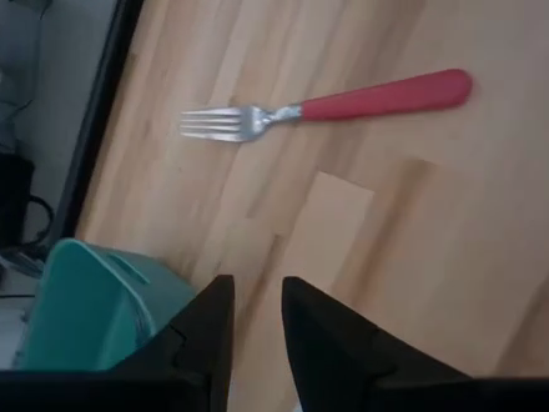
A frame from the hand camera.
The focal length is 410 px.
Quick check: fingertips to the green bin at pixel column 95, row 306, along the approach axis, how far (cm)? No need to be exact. The axial distance from the jaws to the green bin at pixel column 95, row 306 is 23 cm.
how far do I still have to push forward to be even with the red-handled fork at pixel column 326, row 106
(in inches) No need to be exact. Projected onto the approach axis, the distance from the fingertips to the red-handled fork at pixel column 326, row 106 comes to 7 in.
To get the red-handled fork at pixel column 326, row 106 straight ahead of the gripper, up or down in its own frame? For pointing at the red-handled fork at pixel column 326, row 106, the required vertical shift in the gripper's own frame is up.
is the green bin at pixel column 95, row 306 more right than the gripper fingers Nope.
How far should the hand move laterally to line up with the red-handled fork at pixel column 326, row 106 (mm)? Relative to the jaws, the side-to-side position of the red-handled fork at pixel column 326, row 106 is 53 mm to the right.
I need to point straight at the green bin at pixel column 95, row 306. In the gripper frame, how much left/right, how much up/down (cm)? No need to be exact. In gripper coordinates, pointing the fingers straight at the green bin at pixel column 95, row 306 calls for a shift of 13 cm to the left and 14 cm down.
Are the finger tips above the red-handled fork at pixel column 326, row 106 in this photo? Nope.
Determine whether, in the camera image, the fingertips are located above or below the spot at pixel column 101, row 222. In the camera image, the fingertips are below the spot at pixel column 101, row 222.
